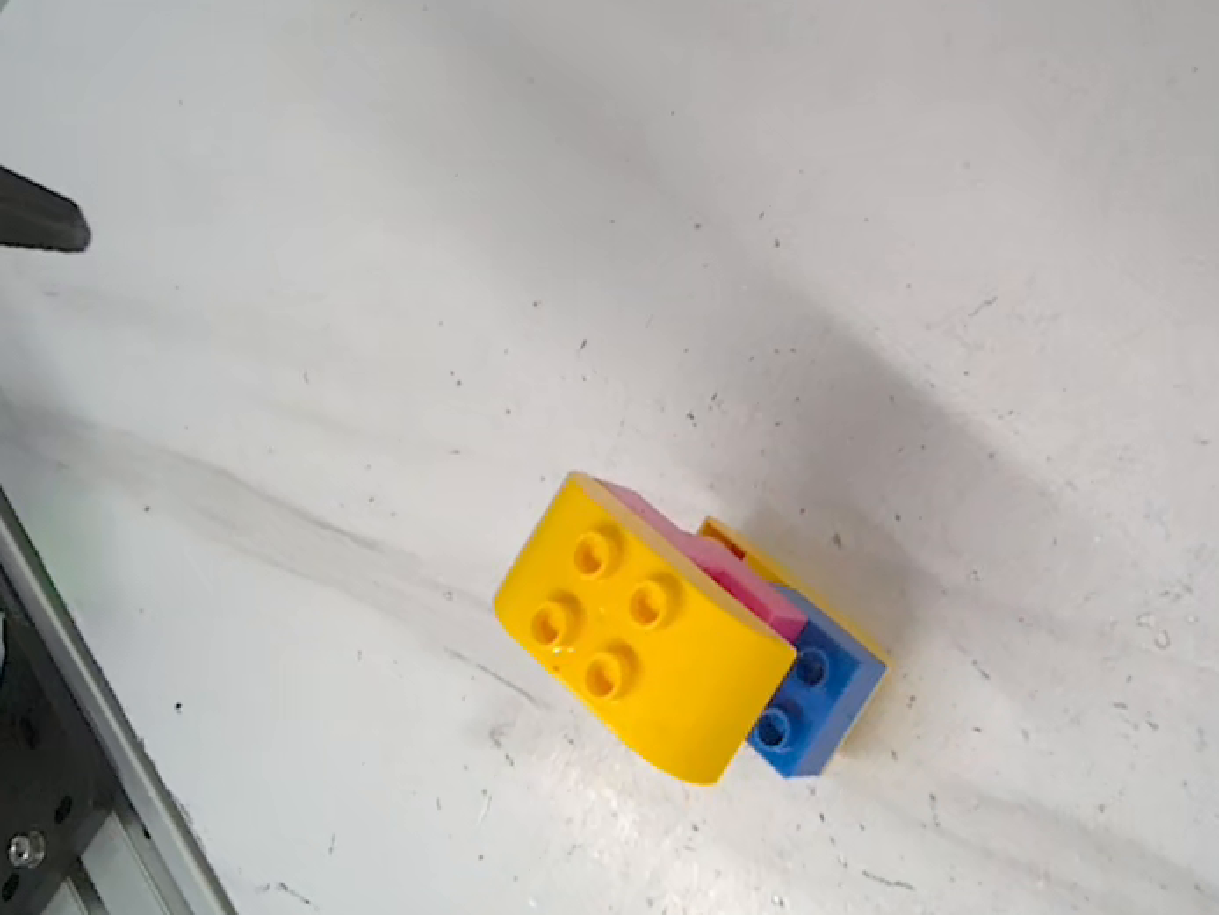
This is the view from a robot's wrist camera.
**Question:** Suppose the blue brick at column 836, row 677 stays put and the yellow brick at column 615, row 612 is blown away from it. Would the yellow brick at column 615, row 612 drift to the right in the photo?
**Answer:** no

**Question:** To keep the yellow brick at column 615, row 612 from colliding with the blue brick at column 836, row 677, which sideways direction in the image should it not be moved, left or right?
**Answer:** right

